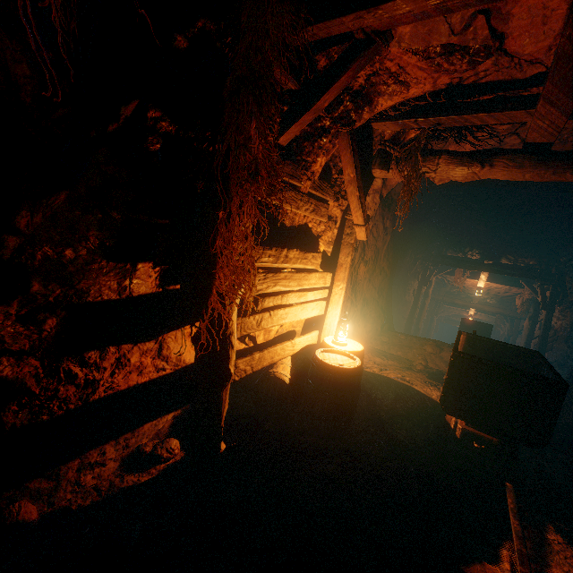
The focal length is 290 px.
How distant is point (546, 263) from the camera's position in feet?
34.0

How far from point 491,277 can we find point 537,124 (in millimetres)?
12181

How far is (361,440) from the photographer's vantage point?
3.69 m

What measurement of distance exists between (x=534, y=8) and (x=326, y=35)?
5.09ft

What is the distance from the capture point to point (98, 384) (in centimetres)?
242

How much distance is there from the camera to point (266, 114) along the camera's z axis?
6.67 feet

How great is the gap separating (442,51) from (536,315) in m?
13.6

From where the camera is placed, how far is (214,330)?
2.46m

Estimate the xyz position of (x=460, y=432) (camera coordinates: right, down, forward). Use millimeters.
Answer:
(2140, 1799, 3521)

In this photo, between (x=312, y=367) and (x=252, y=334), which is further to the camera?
(x=252, y=334)

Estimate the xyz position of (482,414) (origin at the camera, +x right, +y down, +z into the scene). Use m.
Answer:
(2.22, 1.45, 3.25)

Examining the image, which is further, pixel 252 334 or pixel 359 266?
pixel 359 266

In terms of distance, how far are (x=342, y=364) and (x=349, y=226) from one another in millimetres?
2217

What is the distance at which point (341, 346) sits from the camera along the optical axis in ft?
13.9

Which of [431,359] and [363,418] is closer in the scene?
[363,418]

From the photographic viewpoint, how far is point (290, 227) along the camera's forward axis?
12.3 feet

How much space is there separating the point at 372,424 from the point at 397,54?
454 centimetres

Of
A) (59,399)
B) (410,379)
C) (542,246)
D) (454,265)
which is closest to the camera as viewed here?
(59,399)

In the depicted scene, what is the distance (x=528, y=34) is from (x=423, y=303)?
13.1 metres

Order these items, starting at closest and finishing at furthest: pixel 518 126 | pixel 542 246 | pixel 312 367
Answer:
pixel 312 367
pixel 518 126
pixel 542 246

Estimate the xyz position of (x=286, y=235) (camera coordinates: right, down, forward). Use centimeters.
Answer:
(1, -66, 374)

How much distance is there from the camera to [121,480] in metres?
2.64

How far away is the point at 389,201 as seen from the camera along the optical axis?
707 cm
